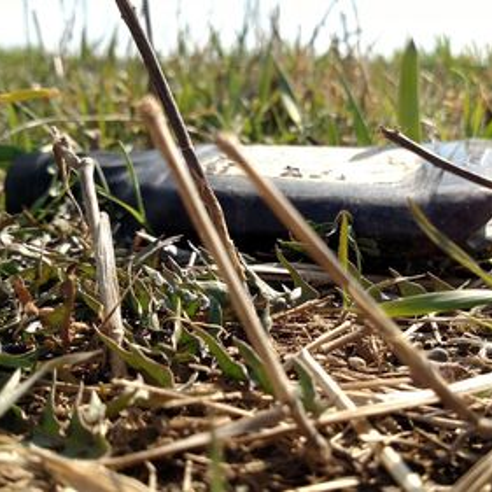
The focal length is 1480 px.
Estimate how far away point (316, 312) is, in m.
0.389
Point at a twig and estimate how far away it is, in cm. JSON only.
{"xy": [340, 415], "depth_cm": 30.7}
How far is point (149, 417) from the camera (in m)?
0.320
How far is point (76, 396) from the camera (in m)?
0.334
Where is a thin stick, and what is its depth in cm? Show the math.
Position in the image: (226, 268)
Endpoints: (146, 100), (324, 450)
Size in the image = sqrt((324 - 146)^2 + (450 - 100)^2) = 393 px
Actual size: about 7.4 cm
Distance from the camera = focal length * actual size / size in the image = 1480 * 7.4 / 393 = 27.9 cm
